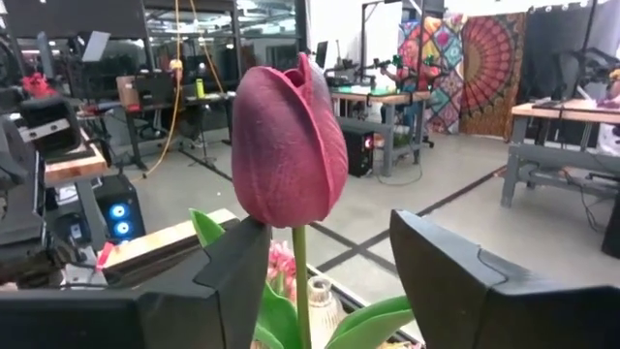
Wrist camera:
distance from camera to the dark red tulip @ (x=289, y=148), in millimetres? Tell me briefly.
The distance between the lens and the dark red tulip @ (x=289, y=148) is 92 millimetres.
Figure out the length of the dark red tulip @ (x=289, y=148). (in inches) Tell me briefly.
The object referred to as the dark red tulip @ (x=289, y=148) is roughly 2.0 inches long.
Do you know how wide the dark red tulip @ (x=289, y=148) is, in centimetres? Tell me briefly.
The true width of the dark red tulip @ (x=289, y=148) is 3.5 centimetres.
